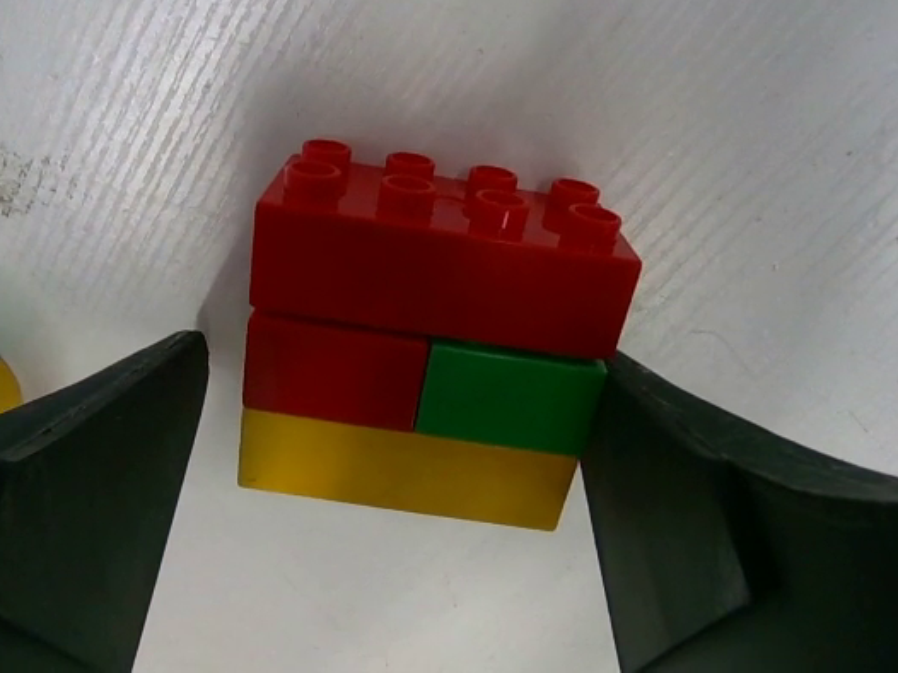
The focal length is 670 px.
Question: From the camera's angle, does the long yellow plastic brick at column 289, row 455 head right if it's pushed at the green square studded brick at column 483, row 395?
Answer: yes

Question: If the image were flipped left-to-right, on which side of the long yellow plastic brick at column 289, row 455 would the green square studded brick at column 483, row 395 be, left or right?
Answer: left

